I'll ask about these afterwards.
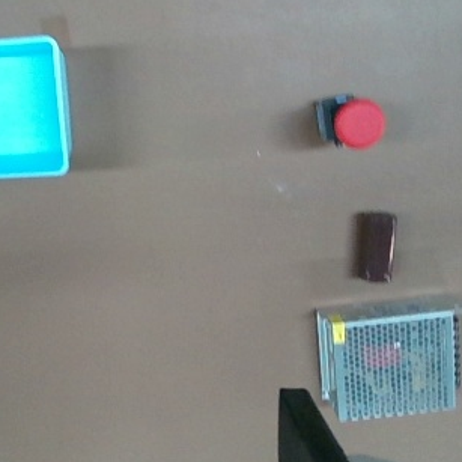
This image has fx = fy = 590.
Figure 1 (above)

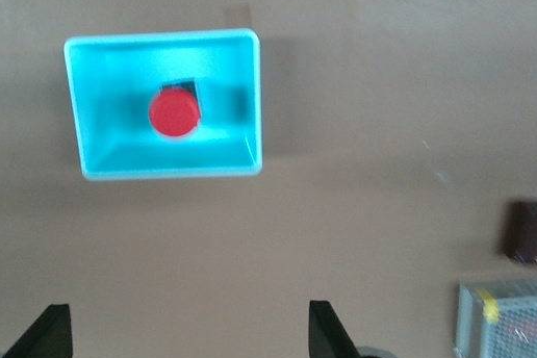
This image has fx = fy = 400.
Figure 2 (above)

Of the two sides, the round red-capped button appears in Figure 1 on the right.
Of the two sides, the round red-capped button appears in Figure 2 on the left.
